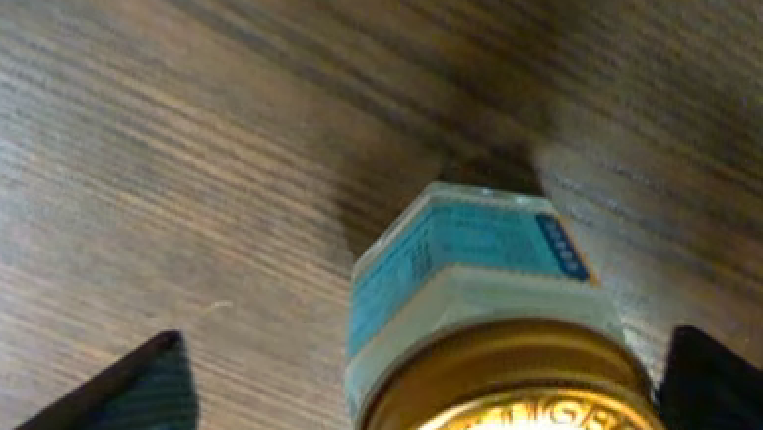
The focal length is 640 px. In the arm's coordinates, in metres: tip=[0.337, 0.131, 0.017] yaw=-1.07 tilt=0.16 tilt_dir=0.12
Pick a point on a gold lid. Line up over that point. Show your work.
Gold lid: at (513, 411)
Where the gripper would land: (420, 265)
Offset right in the image: about 0.008 m
Offset up in the image: about 0.013 m (measured in the arm's xy plane; from this camera angle, the point appears below the landing spot)
Image right, in the arm's axes = (cos(yaw), sin(yaw)) = (cos(-1.07), sin(-1.07)) = (0.480, -0.877)
Image up, in the arm's axes = (-sin(yaw), cos(yaw)) = (0.877, 0.480)
Move = offset right * image right + offset up * image up = 0.008 * (0.480, -0.877) + 0.013 * (0.877, 0.480) = (0.015, -0.001) m
New position = tip + move = (0.337, 0.131) + (0.015, -0.001) = (0.352, 0.130) m
Length of the move = sqrt(0.015^2 + (-0.001)^2) = 0.015 m
Lined up already (within 0.02 m)? 0.015 < 0.02, so yes
